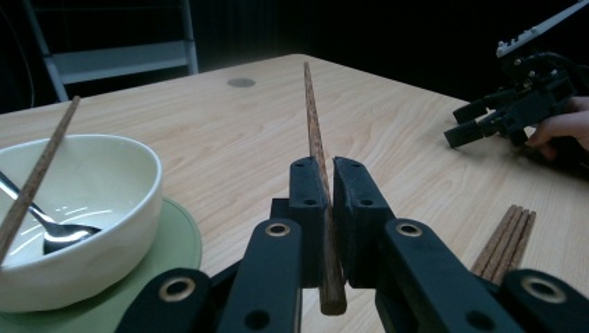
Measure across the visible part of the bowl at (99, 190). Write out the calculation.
Actual size ≈ 11.0 cm
Edges: (49, 309), (131, 140)
Apparent size = sqrt((131 - 49)^2 + (309 - 140)^2) = 188 px
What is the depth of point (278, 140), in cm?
37.2
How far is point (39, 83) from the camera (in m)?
1.416
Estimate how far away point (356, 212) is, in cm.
7.7
